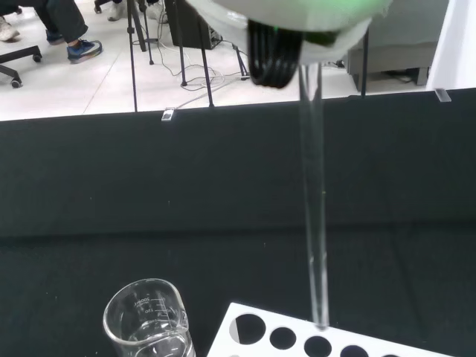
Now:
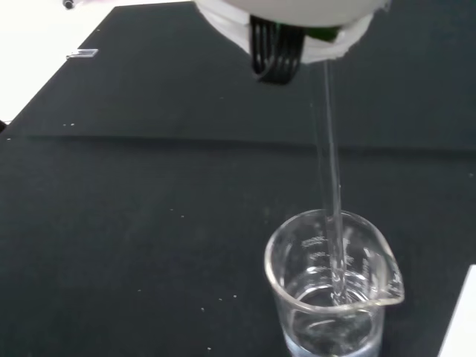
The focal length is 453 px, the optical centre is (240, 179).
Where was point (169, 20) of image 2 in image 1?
[48, 132]
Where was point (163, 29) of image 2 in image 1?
[41, 141]
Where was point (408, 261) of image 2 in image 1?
[218, 309]
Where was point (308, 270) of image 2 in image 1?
[141, 323]
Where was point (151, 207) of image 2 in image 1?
[28, 293]
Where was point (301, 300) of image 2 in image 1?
[140, 347]
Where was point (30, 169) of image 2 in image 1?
out of view
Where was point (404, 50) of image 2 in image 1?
[229, 154]
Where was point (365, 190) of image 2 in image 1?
[194, 261]
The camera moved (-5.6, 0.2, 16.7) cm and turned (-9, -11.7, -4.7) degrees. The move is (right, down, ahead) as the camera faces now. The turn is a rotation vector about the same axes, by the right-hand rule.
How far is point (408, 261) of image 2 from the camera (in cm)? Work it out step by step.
In image 1: (218, 309)
Lens distortion: small
Corrected for the turn = (218, 309) rotated by (9, 11.7, 4.7) degrees = (303, 237)
Disparity in x = 303 - 408 = -105 px
Pixels from centre = 303 - 240 = 63 px
Depth = (focal length * move right - pixels from centre * move ahead) / disparity = (453 * (-5.6) - 63 * 16.7) / (-105) = (-2536.8 - 1052.1) / (-105) = -3588.9 / (-105) = 34.2 cm
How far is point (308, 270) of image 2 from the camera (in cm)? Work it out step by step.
In image 1: (141, 323)
Lens distortion: small
Corrected for the turn = (141, 323) rotated by (9, 11.7, 4.7) degrees = (229, 241)
Disparity in x = 229 - 308 = -79 px
Pixels from centre = 229 - 240 = -11 px
Depth = (focal length * move right - pixels from centre * move ahead) / disparity = (453 * (-5.6) - (-11) * 16.7) / (-79) = (-2536.8 - (-183.7)) / (-79) = -2353.1 / (-79) = 29.8 cm
